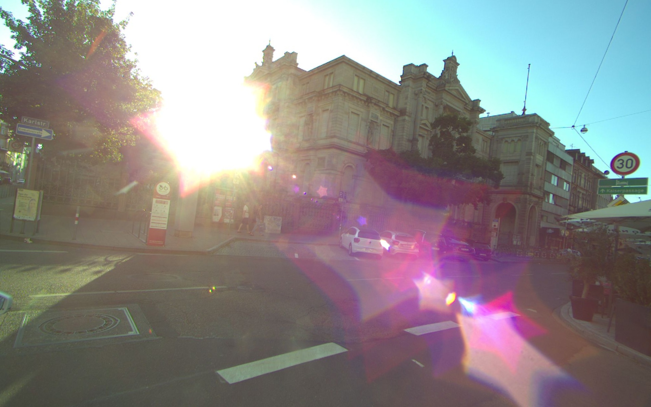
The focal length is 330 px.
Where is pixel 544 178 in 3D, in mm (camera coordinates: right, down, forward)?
(32126, -4920, 49529)

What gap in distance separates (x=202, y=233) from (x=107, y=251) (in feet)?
21.8

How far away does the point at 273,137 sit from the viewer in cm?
3955

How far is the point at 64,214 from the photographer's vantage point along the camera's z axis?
14.9m

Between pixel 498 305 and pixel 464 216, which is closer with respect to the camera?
pixel 498 305

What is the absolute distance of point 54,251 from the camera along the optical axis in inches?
327

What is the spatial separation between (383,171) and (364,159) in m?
3.78

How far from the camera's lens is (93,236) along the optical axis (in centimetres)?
1127

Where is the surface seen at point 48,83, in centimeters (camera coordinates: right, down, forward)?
(-1159, -519, 1395)

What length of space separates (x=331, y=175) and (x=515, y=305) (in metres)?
24.1

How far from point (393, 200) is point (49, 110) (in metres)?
29.6

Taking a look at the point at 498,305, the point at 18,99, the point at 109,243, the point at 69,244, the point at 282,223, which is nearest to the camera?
the point at 498,305

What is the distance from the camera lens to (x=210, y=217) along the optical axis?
19280 mm

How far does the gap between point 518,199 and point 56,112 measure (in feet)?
167

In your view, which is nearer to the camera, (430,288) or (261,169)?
(430,288)

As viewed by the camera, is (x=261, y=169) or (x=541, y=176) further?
(x=541, y=176)

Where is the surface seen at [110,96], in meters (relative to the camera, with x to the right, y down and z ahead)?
(-9.90, -5.08, 15.26)

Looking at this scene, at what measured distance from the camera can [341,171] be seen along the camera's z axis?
32802 millimetres

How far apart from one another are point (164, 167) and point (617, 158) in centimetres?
6548

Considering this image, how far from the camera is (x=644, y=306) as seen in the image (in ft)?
19.9

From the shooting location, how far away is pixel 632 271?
624 cm

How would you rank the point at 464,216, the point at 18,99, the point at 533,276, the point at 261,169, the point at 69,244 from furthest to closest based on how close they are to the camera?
the point at 464,216
the point at 261,169
the point at 533,276
the point at 18,99
the point at 69,244

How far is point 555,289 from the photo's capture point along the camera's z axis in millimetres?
14333
